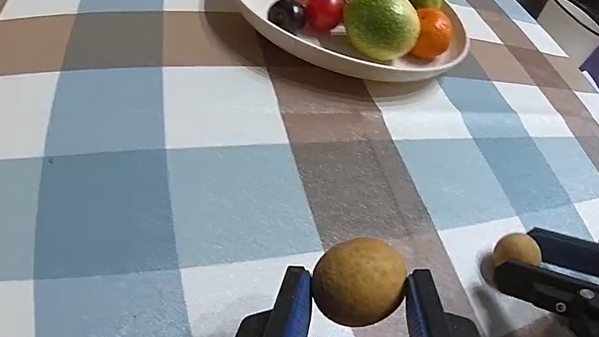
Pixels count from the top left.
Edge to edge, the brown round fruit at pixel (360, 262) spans 3 centimetres.
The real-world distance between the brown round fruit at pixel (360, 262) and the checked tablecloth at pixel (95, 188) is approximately 13 centimetres.
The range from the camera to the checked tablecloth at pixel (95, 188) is 17 centimetres.
